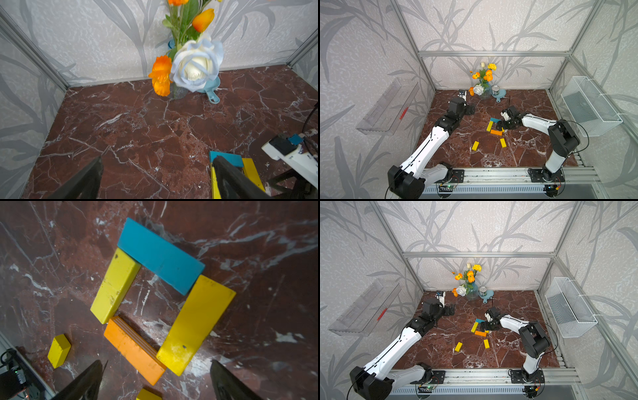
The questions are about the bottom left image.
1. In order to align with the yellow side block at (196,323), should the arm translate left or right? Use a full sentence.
From the hand's current position, the yellow side block at (196,323) is to the right.
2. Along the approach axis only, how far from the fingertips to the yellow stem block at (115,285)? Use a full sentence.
In the pointing direction, the distance still to close between the jaws and the yellow stem block at (115,285) is 6.3 centimeters.
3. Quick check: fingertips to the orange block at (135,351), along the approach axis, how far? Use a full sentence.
To be level with the orange block at (135,351), the gripper must still advance 3.1 centimeters.
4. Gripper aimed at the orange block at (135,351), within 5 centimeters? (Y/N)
Y
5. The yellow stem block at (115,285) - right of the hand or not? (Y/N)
N
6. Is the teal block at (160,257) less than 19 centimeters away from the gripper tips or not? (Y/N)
Y
